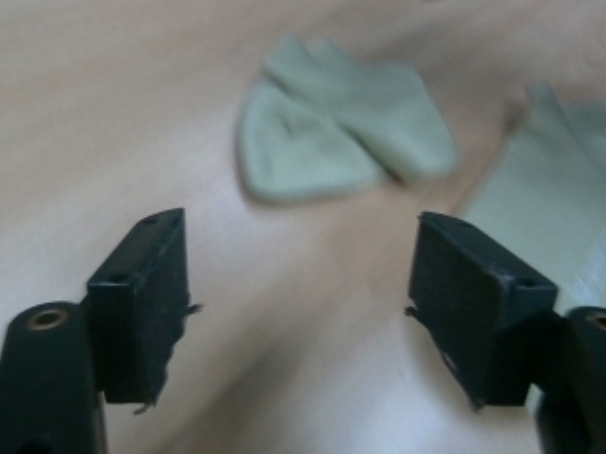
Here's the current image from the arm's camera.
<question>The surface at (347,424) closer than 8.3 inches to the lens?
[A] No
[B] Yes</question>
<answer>B</answer>
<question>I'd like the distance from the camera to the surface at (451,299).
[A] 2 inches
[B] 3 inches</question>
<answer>B</answer>
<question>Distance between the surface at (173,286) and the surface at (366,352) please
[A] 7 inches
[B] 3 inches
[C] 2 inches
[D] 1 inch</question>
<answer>B</answer>
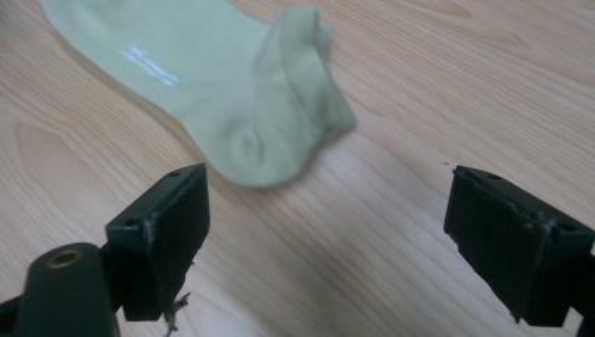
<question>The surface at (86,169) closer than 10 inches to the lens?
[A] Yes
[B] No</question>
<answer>A</answer>
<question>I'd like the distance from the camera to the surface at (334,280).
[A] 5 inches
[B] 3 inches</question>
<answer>A</answer>
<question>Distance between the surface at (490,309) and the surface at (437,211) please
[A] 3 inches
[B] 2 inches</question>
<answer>B</answer>
